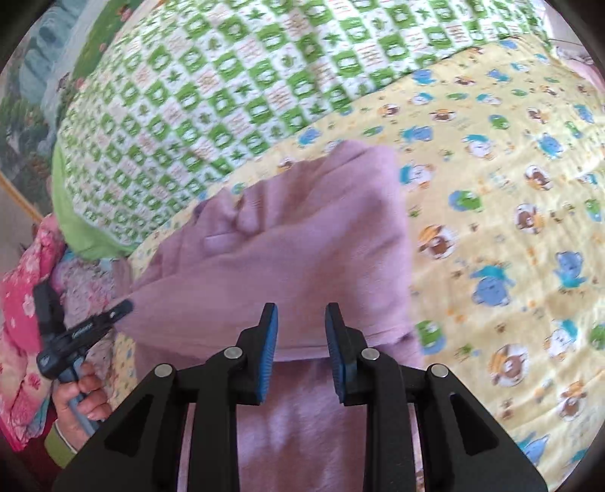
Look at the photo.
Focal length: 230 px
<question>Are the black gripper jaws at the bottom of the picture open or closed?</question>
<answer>The gripper jaws are open, with a gap between them.</answer>
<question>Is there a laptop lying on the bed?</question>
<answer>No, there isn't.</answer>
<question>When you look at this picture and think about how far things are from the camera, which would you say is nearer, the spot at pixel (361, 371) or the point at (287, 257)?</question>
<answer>the spot at pixel (361, 371)</answer>
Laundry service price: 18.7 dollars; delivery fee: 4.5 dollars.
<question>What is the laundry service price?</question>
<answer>18.7 dollars</answer>
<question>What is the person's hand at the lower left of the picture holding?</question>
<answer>It is holding a black handheld gripper device.</answer>
